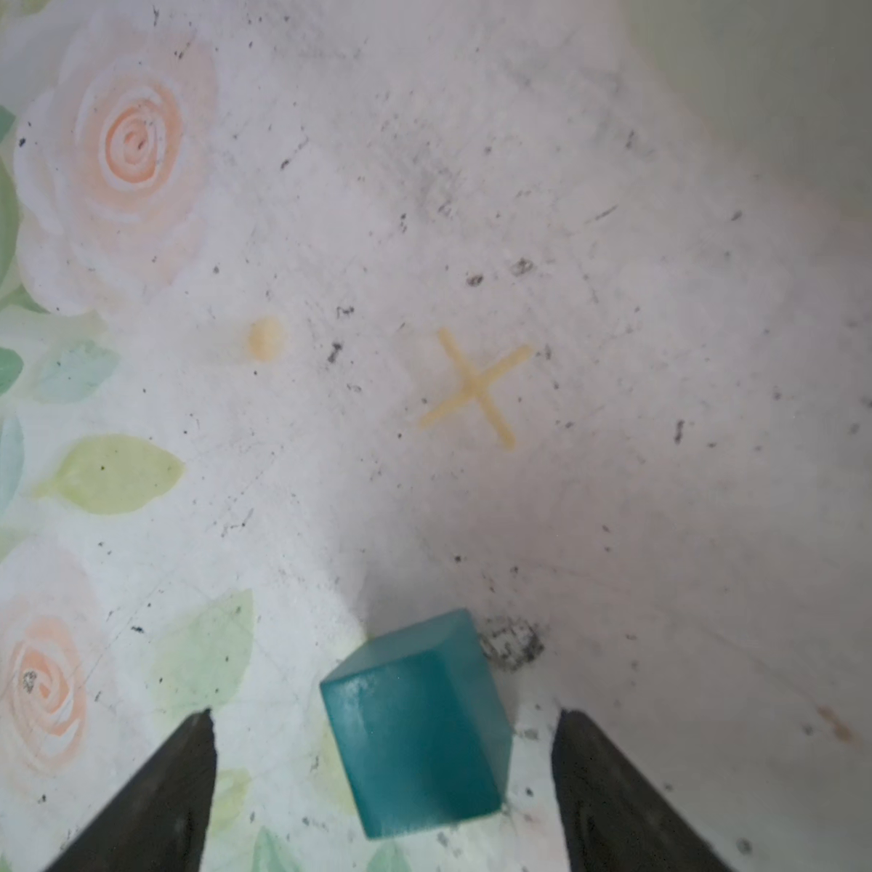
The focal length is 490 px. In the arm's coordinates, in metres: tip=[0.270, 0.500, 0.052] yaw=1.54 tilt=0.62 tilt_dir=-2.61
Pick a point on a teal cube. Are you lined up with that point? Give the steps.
Teal cube: at (415, 710)
Where the gripper would land if lowered vertically: (384, 734)
Offset right in the image ≈ 0.006 m
Offset up in the image ≈ 0.005 m
Image right, in the arm's axes = (cos(yaw), sin(yaw)) = (cos(1.54), sin(1.54)) = (0.031, 1.000)
Image up, in the arm's axes = (-sin(yaw), cos(yaw)) = (-1.000, 0.031)
Move = offset right · image right + offset up · image up = 0.006 · (0.031, 1.000) + 0.005 · (-1.000, 0.031) = (-0.005, 0.006) m
Goal = tip + move = (0.270, 0.500) + (-0.005, 0.006) = (0.265, 0.506) m
Length of the move = √((-0.005)² + 0.006²) = 0.008 m
Lined up (within 0.02 m)? 0.008 < 0.02, so yes
